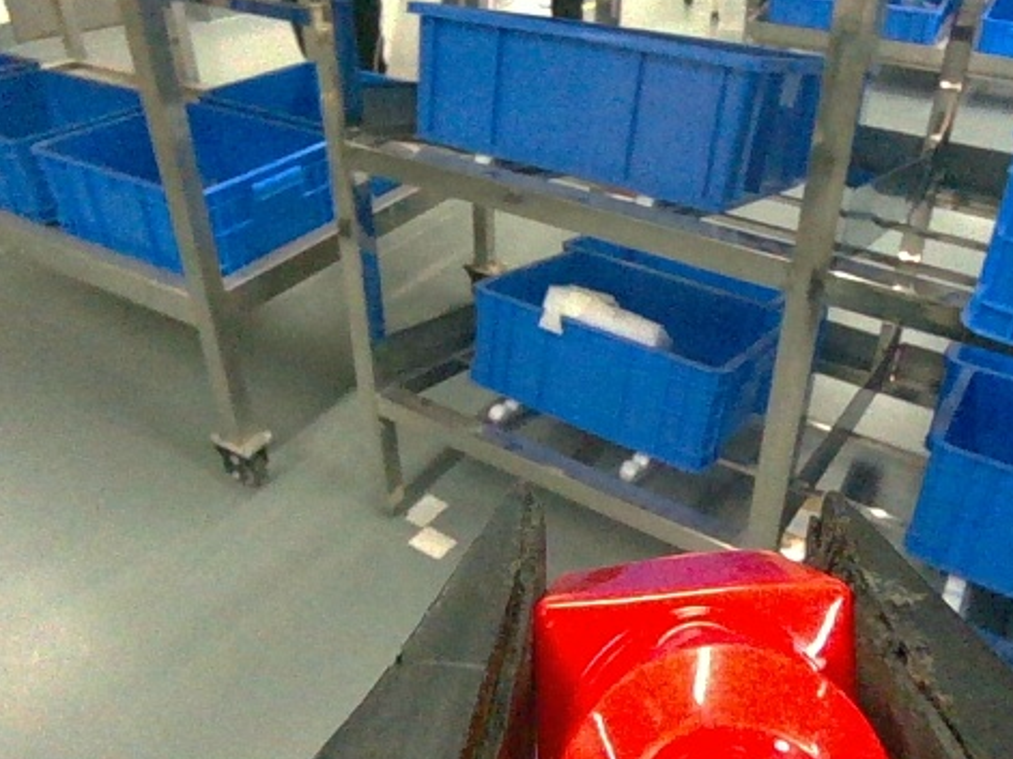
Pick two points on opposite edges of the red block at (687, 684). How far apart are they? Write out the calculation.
Real size ≈ 3.0 cm
Edges: (536, 684), (857, 684)
Size in the image = 857 - 536 = 321 px
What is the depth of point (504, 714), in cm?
7.4
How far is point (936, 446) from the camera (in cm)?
103.3
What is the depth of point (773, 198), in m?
1.106
